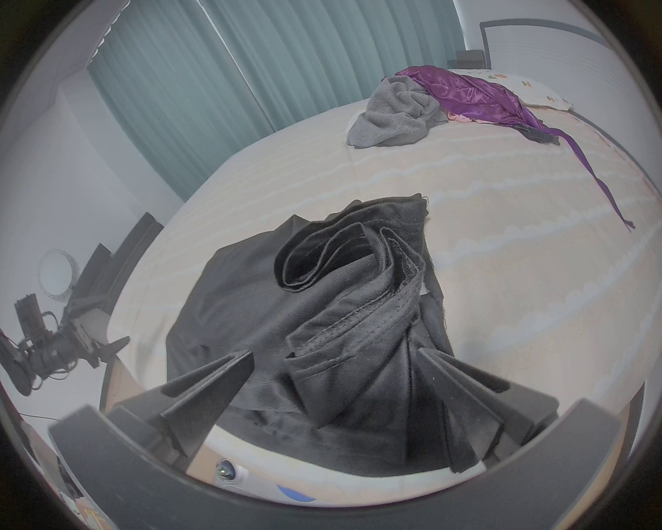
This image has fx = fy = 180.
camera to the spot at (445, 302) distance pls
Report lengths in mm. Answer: 117
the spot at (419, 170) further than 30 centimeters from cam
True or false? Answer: False
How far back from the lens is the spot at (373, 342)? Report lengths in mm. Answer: 88
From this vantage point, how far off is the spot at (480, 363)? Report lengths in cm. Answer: 8
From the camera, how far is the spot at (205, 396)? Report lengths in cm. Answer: 5
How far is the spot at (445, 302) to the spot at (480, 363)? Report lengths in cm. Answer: 5
